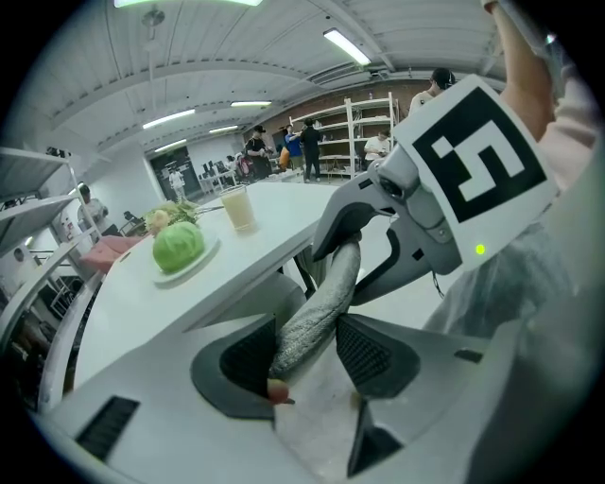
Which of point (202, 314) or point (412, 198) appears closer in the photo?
point (412, 198)

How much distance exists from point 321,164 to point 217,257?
4500mm

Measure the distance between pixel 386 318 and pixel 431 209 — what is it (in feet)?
3.23

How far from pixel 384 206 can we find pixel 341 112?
4.42 meters

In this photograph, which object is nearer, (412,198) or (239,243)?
(412,198)

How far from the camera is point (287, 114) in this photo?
381.0 cm

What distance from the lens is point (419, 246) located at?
0.09m

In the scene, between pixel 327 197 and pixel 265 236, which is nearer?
pixel 265 236

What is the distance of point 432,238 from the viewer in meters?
0.08

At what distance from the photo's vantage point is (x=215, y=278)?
0.17 meters

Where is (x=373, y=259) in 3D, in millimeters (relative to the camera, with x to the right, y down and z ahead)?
(641, 148, 1223)

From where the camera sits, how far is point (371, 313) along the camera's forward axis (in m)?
0.83

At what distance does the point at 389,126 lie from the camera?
2.41 metres

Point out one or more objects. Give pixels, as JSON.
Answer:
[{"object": "chair", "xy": [109, 252]}]

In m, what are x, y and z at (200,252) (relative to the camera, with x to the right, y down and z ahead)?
(-0.174, 0.016, 0.211)

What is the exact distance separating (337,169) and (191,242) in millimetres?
4194

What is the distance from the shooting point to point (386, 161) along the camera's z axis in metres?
0.08

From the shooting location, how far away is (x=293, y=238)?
232mm
